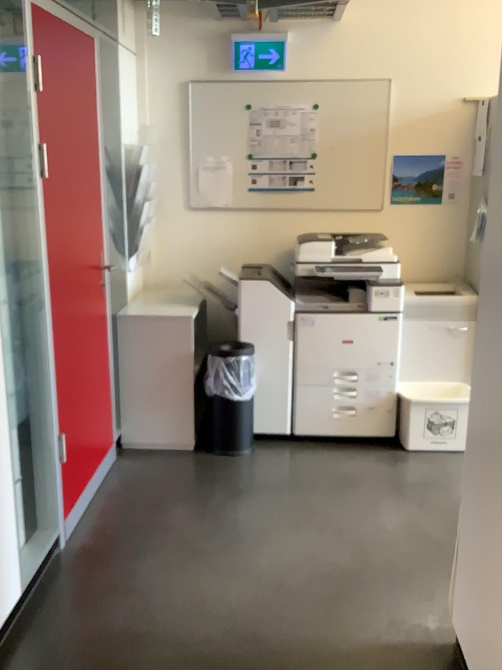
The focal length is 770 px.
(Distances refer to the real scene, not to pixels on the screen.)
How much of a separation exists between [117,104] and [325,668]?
9.73 ft

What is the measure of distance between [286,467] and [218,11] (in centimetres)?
253

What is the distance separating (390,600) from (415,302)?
200 centimetres

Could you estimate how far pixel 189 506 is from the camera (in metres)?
3.61

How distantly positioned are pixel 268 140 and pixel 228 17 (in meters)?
0.72

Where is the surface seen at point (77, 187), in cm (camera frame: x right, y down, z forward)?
(-75, -64, 336)

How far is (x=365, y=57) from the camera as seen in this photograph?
463 centimetres

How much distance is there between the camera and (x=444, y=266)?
192 inches

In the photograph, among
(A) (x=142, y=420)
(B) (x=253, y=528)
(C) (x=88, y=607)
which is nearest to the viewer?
(C) (x=88, y=607)

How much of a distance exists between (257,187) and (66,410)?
2082 millimetres

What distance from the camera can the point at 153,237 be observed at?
15.9 feet

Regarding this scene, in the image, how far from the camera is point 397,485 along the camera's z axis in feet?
12.8

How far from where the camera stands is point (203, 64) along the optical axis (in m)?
4.68

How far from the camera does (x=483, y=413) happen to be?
203cm

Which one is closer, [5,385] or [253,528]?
[5,385]

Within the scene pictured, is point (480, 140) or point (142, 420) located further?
point (480, 140)

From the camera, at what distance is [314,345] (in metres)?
4.32

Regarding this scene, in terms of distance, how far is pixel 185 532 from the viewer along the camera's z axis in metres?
3.35

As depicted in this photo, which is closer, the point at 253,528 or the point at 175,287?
the point at 253,528

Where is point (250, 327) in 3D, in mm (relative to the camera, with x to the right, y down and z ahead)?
(-4, -41, 4314)

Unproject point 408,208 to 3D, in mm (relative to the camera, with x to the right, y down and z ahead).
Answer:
(957, -766, 4792)

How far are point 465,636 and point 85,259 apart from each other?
7.20 feet

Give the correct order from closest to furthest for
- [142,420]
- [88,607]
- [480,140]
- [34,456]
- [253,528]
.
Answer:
[88,607], [34,456], [253,528], [142,420], [480,140]
